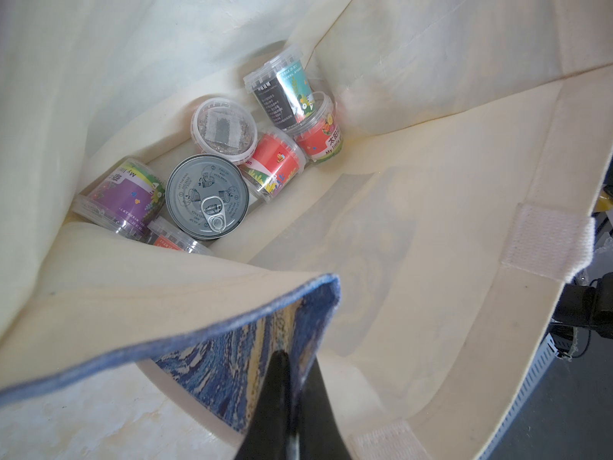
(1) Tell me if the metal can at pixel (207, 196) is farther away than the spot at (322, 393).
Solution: Yes.
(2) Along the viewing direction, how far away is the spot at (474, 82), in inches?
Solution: 8.6
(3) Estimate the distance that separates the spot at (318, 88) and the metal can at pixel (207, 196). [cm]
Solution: 19.1
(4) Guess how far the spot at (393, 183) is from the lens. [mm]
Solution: 256
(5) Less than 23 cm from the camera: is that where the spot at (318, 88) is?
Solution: No.
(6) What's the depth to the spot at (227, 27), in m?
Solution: 0.203
